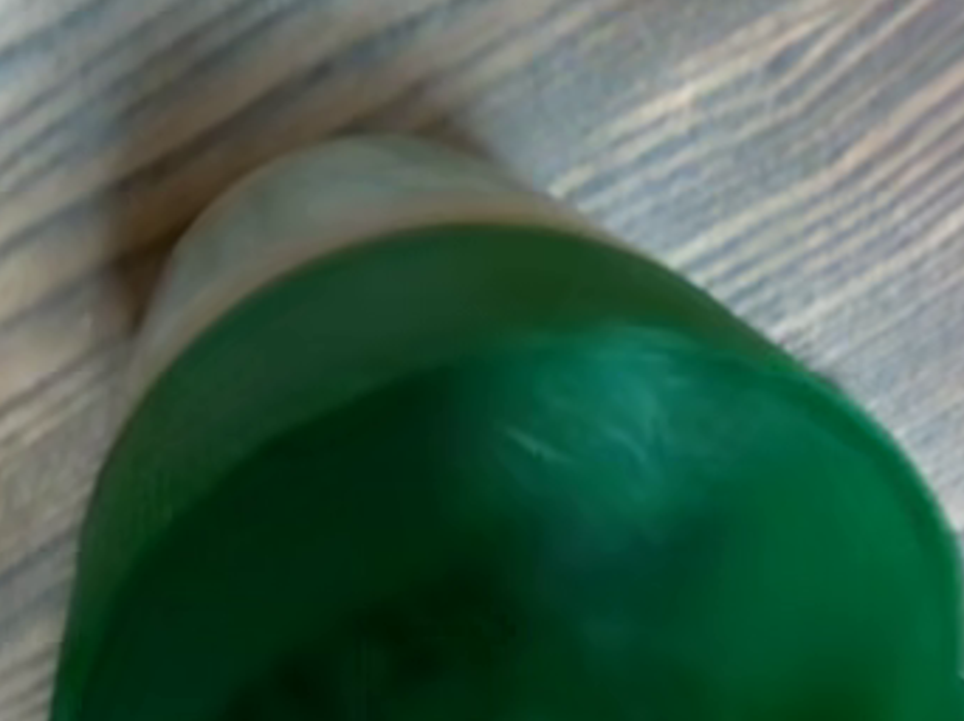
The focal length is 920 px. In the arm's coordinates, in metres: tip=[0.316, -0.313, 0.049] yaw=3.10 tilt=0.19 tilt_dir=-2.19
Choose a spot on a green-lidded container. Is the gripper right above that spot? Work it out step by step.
Green-lidded container: at (525, 587)
Going straight down, the gripper lands at: (315, 450)
Offset right in the image ≈ 0.009 m
Offset up in the image ≈ 0.028 m, ignoring height (the point only appears below the landing spot because of the viewpoint)
Image right, in the arm's axes = (cos(yaw), sin(yaw)) = (cos(3.10), sin(3.10)) = (-0.999, 0.042)
Image up, in the arm's axes = (-sin(yaw), cos(yaw)) = (-0.042, -0.999)
Move = offset right × image right + offset up × image up = 0.009 × (-0.999, 0.042) + 0.028 × (-0.042, -0.999) = (-0.010, -0.028) m
Target = tip + move = (0.316, -0.313) + (-0.010, -0.028) = (0.306, -0.341) m
Distance to move = √((-0.010)² + (-0.028)²) = 0.030 m
Lined up (within 0.02 m)? 0.030 ≥ 0.02, so no
